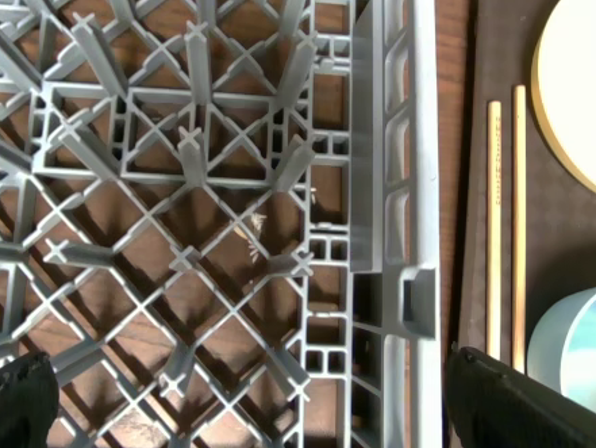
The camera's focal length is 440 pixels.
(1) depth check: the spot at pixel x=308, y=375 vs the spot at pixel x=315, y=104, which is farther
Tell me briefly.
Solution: the spot at pixel x=315, y=104
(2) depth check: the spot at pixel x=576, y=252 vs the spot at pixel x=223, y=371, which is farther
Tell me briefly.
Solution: the spot at pixel x=576, y=252
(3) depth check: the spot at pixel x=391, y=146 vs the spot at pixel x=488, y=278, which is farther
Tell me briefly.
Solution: the spot at pixel x=488, y=278
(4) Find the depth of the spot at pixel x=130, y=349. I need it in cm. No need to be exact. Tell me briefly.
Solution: About 26 centimeters from the camera.
